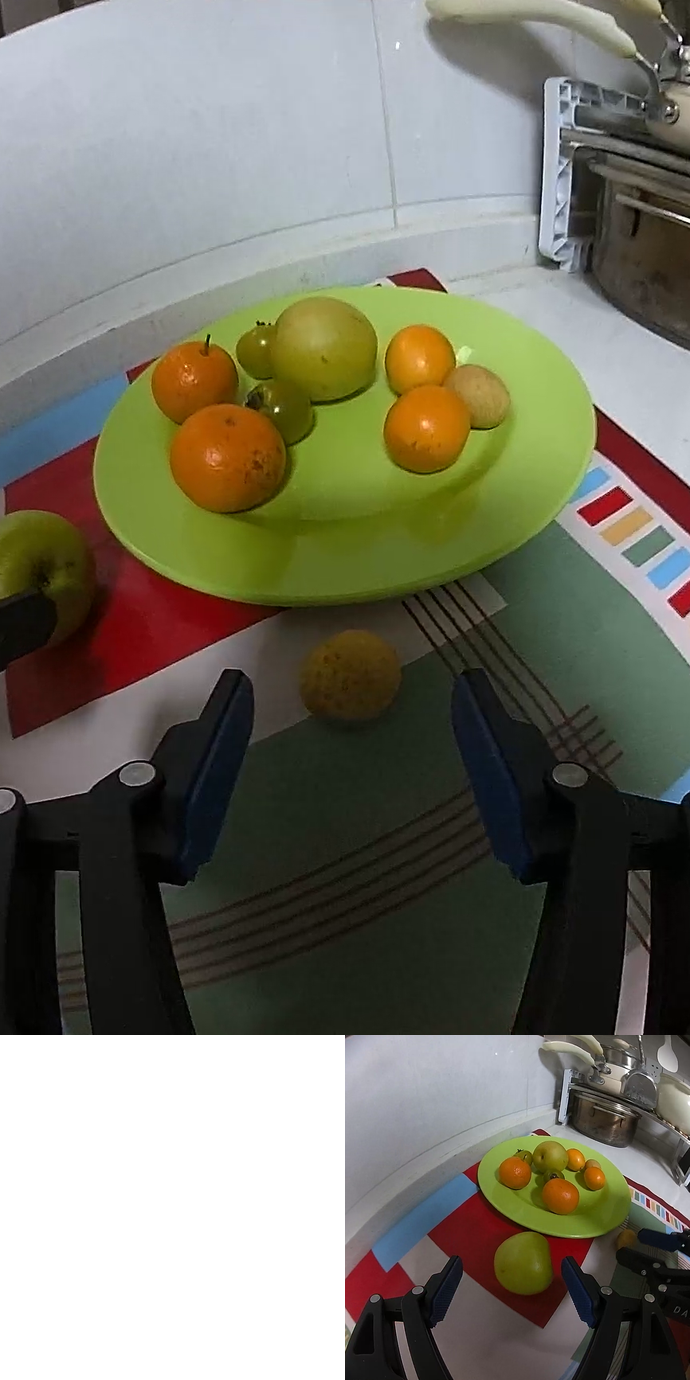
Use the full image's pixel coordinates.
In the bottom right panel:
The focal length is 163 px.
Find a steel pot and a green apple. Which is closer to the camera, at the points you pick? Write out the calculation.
Steel pot: at (604, 1120), depth ≈ 28.7 cm
Green apple: at (523, 1266), depth ≈ 10.4 cm
Comparison: 10.4 < 28.7
Closer: green apple
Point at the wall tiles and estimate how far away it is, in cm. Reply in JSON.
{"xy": [421, 1101], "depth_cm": 12.8}
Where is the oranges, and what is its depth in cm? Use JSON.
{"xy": [560, 1195], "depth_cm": 15.6}
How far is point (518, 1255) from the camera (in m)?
0.107
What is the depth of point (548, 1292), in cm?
13.0
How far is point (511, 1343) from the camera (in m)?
0.101
